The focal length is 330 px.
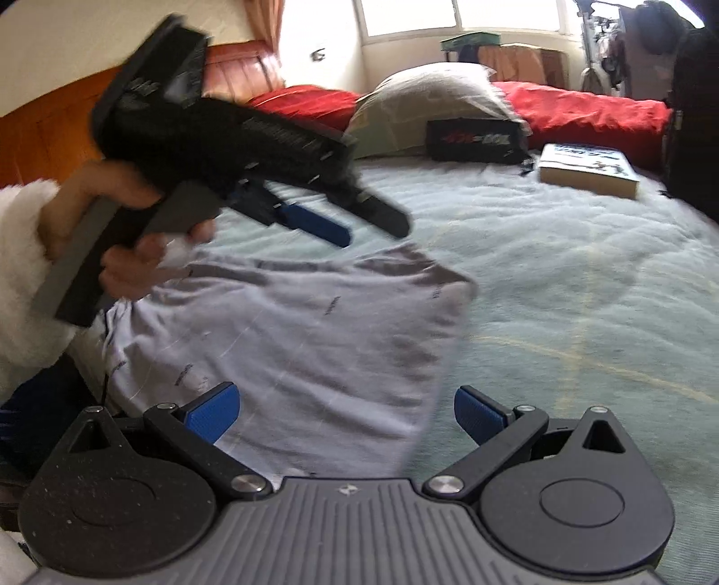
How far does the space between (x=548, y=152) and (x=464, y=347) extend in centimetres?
56.3

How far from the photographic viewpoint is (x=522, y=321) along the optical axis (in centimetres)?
21.7

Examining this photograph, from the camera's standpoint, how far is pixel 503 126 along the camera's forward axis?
0.54 m

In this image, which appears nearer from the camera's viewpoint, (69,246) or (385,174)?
(69,246)

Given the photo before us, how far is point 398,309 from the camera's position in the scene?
9.08 inches

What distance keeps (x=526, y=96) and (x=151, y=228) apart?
102.5 centimetres

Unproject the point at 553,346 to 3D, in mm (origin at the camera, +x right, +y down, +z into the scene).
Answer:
(134, 23, 191)

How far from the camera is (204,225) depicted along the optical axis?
0.17 meters

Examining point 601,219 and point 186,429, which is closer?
point 186,429

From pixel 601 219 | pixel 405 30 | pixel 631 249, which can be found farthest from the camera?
pixel 405 30

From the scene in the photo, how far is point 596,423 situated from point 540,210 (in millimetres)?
365

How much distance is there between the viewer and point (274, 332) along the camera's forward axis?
0.23 meters

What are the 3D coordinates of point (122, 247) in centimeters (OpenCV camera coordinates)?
(-11.9, -3.3, 14.4)

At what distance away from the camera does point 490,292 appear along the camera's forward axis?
0.25 metres

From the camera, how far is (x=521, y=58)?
118.8 cm

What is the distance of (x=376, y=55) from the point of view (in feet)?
6.79

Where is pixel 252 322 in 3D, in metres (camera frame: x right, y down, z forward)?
(-0.072, 0.008, 0.244)

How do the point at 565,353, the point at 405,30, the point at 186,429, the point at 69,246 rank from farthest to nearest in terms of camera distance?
the point at 405,30 → the point at 565,353 → the point at 69,246 → the point at 186,429

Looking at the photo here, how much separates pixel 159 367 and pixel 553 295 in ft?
1.01

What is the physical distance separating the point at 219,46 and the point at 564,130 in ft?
4.89

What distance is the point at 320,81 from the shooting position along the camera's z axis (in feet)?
6.09

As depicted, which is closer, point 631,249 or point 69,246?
point 69,246

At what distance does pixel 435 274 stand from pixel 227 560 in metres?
0.23
